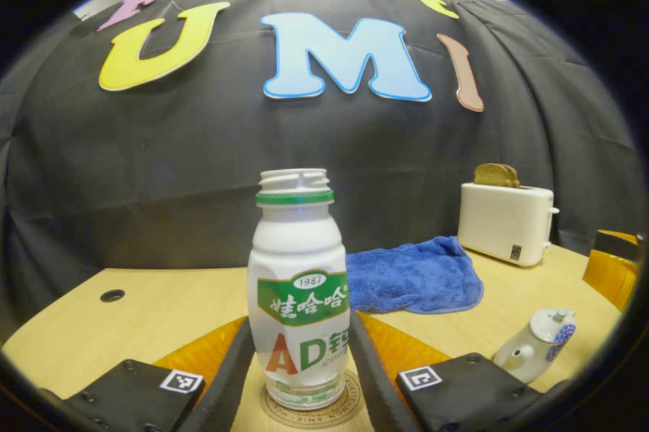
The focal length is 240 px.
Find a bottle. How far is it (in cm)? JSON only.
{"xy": [296, 270], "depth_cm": 9.1}
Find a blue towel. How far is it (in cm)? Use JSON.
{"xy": [413, 277], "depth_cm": 33.1}
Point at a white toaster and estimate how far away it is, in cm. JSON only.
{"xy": [487, 210], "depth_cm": 41.4}
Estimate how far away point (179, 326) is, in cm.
26.9
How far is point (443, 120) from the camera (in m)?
0.461
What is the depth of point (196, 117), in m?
0.378
